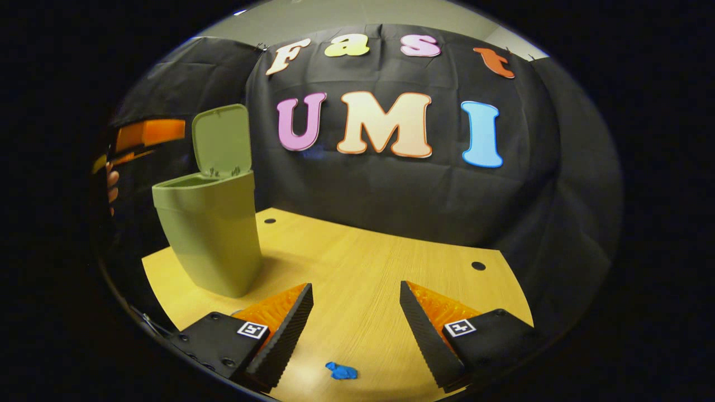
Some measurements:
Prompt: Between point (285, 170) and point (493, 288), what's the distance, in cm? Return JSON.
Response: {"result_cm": 97.4}

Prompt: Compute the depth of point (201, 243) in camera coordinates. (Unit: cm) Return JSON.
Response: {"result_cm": 22.7}

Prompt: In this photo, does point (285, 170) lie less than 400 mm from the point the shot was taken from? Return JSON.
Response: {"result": false}

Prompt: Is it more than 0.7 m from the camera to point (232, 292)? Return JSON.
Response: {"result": false}

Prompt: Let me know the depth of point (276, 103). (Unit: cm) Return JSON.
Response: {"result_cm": 68.1}

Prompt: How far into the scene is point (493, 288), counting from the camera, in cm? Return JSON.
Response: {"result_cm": 36.8}

